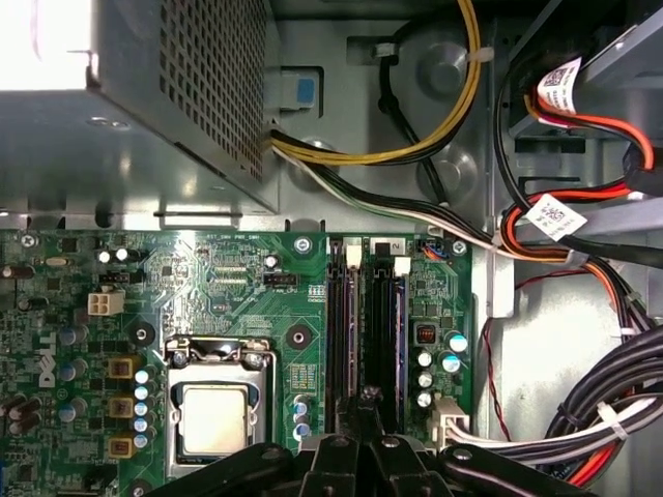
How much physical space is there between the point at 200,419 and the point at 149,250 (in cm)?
8.3

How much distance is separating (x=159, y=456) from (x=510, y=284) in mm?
185

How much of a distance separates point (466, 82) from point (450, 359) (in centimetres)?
11.5

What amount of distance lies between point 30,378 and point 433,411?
0.190 metres

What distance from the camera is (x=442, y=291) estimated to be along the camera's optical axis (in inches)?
7.49

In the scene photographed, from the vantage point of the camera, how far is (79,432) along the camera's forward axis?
0.194 metres

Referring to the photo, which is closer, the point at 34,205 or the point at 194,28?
the point at 194,28

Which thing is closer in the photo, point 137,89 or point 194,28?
point 137,89

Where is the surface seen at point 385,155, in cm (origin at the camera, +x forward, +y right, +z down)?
(16.5, 2.2, -3.9)

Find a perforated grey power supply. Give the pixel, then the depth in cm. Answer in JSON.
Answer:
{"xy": [156, 94], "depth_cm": 7.1}

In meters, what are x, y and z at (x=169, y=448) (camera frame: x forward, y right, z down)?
(0.187, -0.074, 0.089)

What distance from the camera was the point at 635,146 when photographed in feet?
0.401

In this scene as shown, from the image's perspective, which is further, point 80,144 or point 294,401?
point 294,401

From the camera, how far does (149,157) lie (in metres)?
0.090

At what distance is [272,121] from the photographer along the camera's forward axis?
18.6cm

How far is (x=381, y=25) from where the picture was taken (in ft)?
0.667

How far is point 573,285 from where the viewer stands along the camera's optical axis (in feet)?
0.664

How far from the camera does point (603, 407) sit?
5.36 inches

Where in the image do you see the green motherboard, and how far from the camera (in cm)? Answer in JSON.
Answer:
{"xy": [237, 280], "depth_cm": 19.3}
